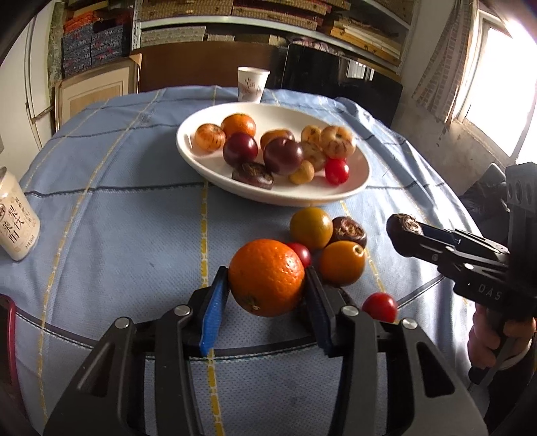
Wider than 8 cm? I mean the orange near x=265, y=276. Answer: no
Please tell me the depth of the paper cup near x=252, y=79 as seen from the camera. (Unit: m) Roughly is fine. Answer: It's roughly 0.37 m from the lens.
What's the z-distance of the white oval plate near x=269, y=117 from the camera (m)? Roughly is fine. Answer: 0.33 m.
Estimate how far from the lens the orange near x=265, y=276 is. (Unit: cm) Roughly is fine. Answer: I'd say 10 cm.
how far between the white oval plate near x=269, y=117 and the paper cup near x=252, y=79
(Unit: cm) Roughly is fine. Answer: It's about 13 cm.
